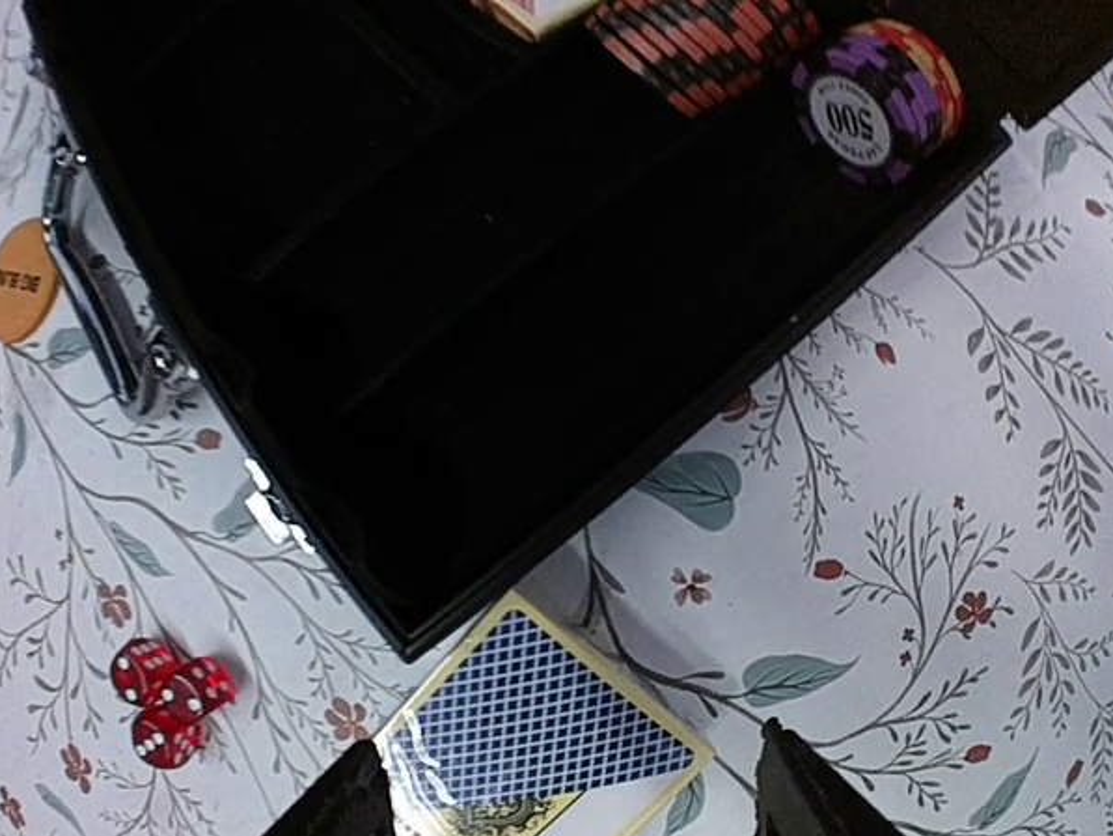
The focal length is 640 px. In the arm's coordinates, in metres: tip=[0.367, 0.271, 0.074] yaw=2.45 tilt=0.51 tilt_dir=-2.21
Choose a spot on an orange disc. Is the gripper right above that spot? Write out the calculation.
Orange disc: at (23, 280)
Going straight down, the gripper lands at: (579, 686)
Error right in the image ≈ -0.201 m
Error up in the image ≈ 0.122 m
Image right, in the arm's axes = (cos(yaw), sin(yaw)) = (cos(2.45), sin(2.45)) = (-0.770, 0.638)
Image up, in the arm's axes = (-sin(yaw), cos(yaw)) = (-0.638, -0.770)
Move = error right × image right + error up × image up = -0.201 × (-0.770, 0.638) + 0.122 × (-0.638, -0.770) = (0.077, -0.222) m
Goal = tip + move = (0.367, 0.271) + (0.077, -0.222) = (0.444, 0.049) m
Length of the move = √(0.077² + (-0.222)²) = 0.235 m
Lined up (within 0.02 m)? 0.235 ≥ 0.02, so no
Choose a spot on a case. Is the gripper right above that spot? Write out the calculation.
Case: at (465, 278)
Going straight down, the gripper lands at: (579, 686)
Error right in the image ≈ -0.024 m
Error up in the image ≈ 0.093 m
Image right, in the arm's axes = (cos(yaw), sin(yaw)) = (cos(2.45), sin(2.45)) = (-0.770, 0.638)
Image up, in the arm's axes = (-sin(yaw), cos(yaw)) = (-0.638, -0.770)
Move = error right × image right + error up × image up = -0.024 × (-0.770, 0.638) + 0.093 × (-0.638, -0.770) = (-0.041, -0.087) m
Goal = tip + move = (0.367, 0.271) + (-0.041, -0.087) = (0.326, 0.184) m
Length of the move = √((-0.041)² + (-0.087)²) = 0.096 m
Lined up (within 0.02 m)? 0.096 ≥ 0.02, so no
